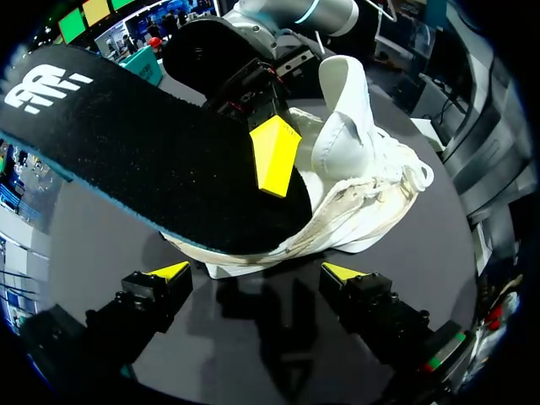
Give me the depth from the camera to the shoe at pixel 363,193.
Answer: 0.102 metres
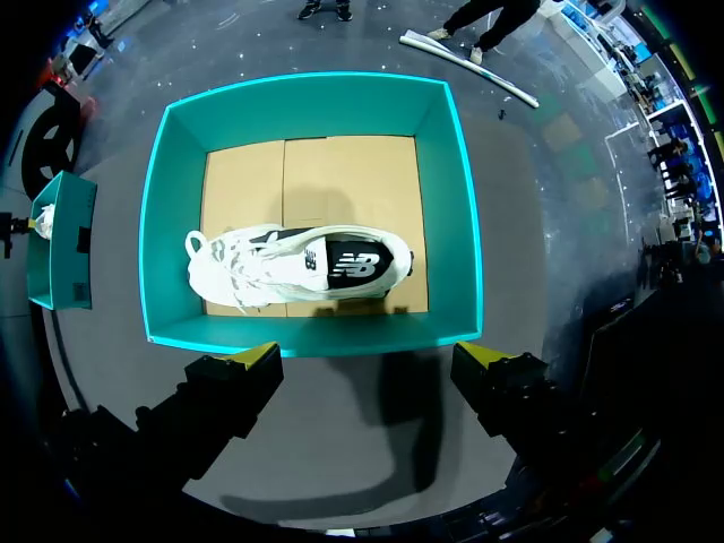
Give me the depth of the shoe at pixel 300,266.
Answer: 0.237 metres
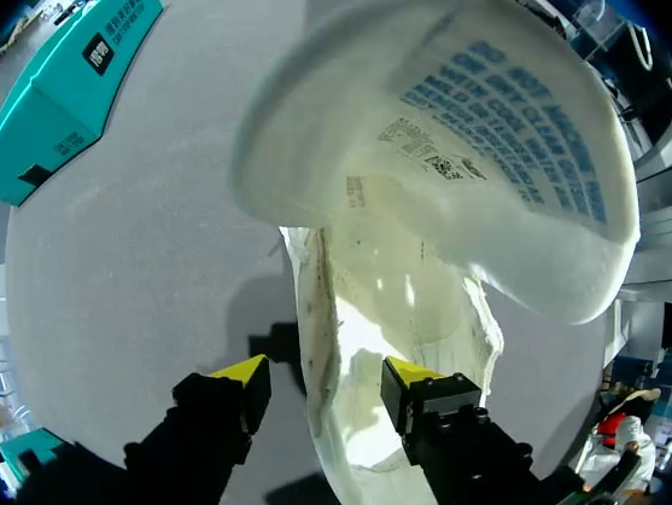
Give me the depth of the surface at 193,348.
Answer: 0.163 metres
